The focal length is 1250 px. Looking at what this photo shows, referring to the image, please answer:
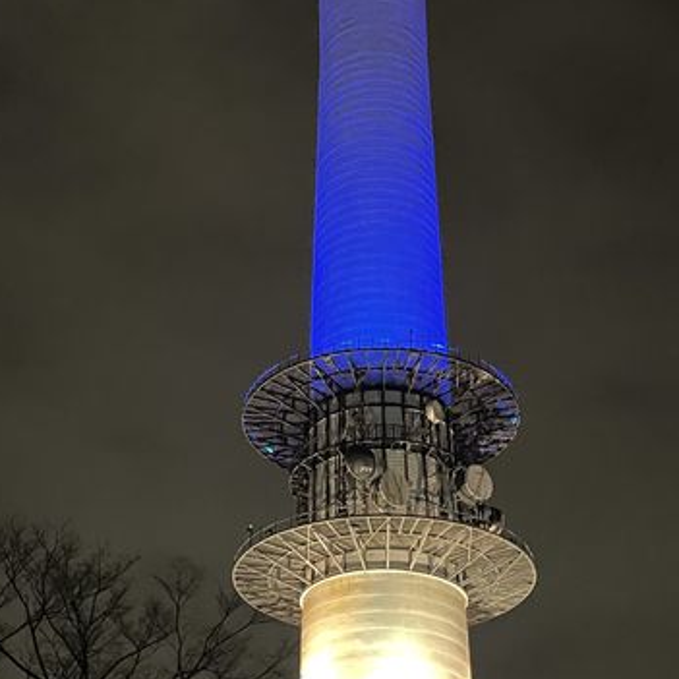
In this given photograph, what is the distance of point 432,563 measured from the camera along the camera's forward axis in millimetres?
53608

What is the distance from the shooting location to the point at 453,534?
53274mm

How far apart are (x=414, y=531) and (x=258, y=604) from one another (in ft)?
33.5

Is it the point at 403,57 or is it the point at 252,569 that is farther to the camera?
the point at 403,57

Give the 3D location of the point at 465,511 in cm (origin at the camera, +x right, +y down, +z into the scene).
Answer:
(550, 755, 5496)

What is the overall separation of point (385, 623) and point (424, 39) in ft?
113

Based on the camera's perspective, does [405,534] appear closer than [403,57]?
Yes

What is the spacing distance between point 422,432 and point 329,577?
8.07 meters

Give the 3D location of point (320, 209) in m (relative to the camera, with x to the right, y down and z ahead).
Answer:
(-0.99, -6.63, 64.49)

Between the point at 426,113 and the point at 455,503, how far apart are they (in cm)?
2268

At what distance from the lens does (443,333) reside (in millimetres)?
60045

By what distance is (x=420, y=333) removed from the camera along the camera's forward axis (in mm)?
58705

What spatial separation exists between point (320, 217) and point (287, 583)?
18.8 meters

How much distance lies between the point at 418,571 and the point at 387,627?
2838mm

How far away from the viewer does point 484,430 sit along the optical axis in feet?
196

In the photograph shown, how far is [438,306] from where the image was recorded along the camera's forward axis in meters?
60.8

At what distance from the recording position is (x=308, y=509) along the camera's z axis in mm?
55928

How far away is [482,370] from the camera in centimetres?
5765

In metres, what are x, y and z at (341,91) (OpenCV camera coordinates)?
(0.10, -13.11, 66.74)

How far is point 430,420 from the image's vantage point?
56.8 m

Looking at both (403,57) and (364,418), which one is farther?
(403,57)
